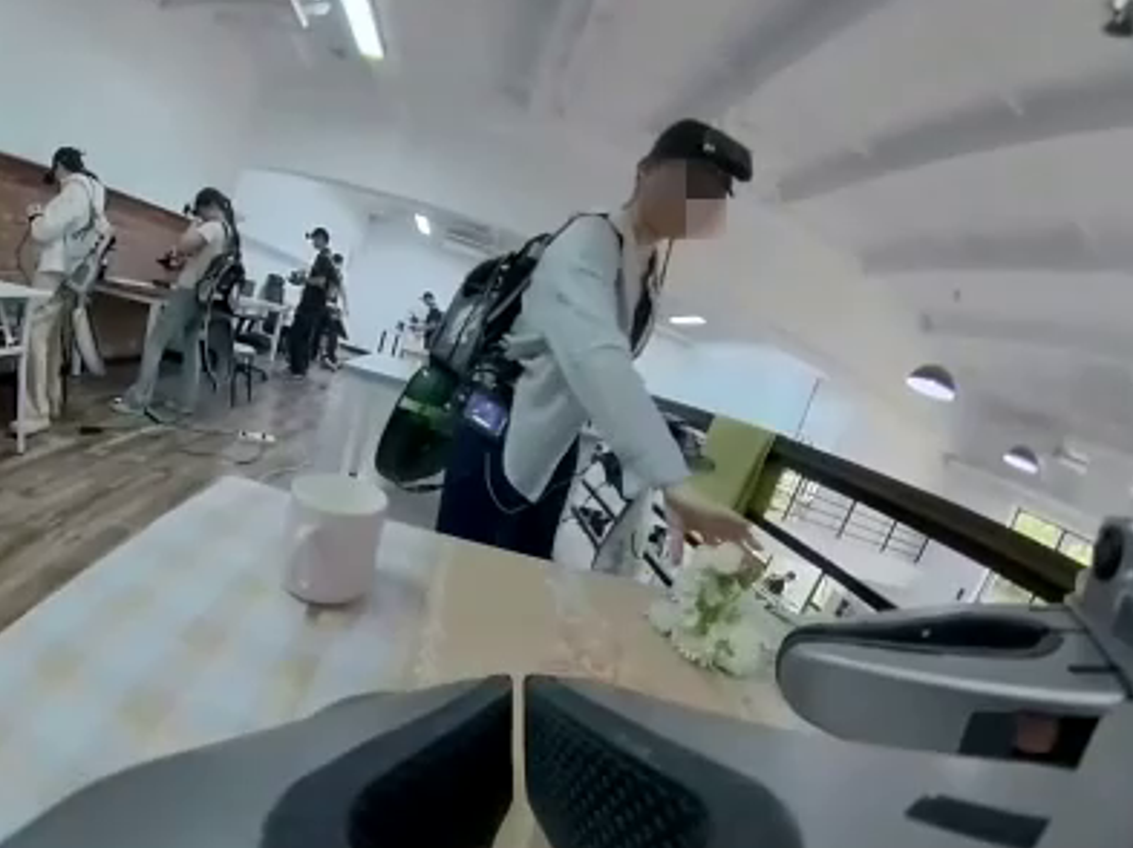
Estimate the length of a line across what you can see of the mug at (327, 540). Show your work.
Actual span ~ 7.0 cm
Edge pixels: (290, 538), (379, 543)
Span in the image = sqrt((379 - 290)**2 + (543 - 538)**2) = 89 px
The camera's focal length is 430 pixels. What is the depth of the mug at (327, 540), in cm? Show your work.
Depth = focal length * actual span / span in the image = 430 * 7.0 / 89 = 33.8 cm
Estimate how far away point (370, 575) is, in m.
0.364
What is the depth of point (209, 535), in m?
0.357
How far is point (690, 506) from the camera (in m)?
0.519
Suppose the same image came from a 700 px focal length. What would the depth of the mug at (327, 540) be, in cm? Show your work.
Depth = focal length * actual span / span in the image = 700 * 7.0 / 89 = 55.1 cm
